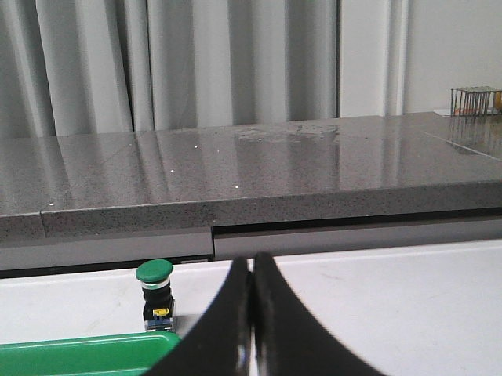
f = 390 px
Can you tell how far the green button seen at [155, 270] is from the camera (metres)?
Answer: Depth: 0.399 m.
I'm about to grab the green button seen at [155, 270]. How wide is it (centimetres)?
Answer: About 3.6 cm across.
